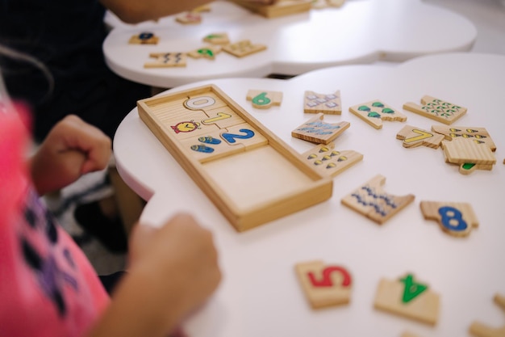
1. Check if point (354, 92) is closer to camera than the wooden puzzle piece at (376, 200). Answer yes or no.
No
2. Check if the painted wooden toy at (234, 156) is closer to camera than point (443, 90). Answer yes or no.
Yes
3. Where along the depth axis is point (47, 177), counting from the camera?
702 millimetres
4. Roughly how far is the wooden puzzle piece at (376, 200) from the painted wooden toy at (234, 156) in the actual scene?
154 millimetres
5. How far into the scene is point (485, 202), counting from the camera?
650 millimetres
6. What's the 3D distance point (485, 202) to point (47, 177)?
446 millimetres
